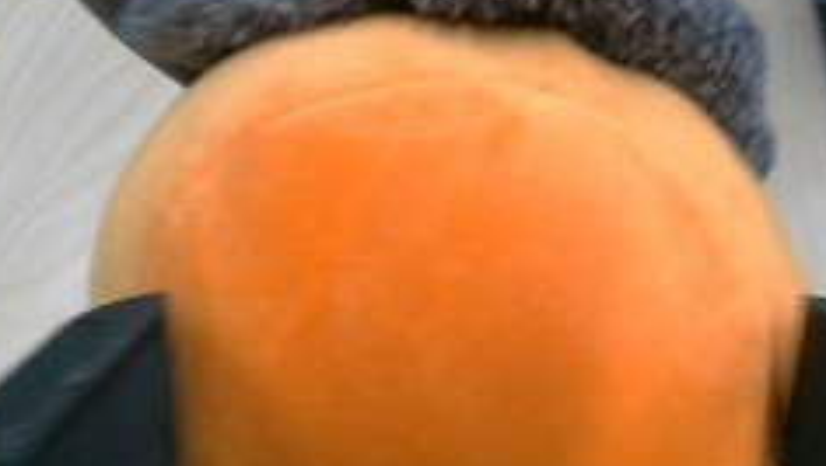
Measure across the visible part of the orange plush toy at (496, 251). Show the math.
Physical size ≈ 7.7 cm
Edges: (173, 303), (768, 209)
Size in the image = √((768 − 173)² + (303 − 209)²) = 602 px
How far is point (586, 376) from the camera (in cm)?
8.7
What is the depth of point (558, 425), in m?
0.09
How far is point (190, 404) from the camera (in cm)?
9.2
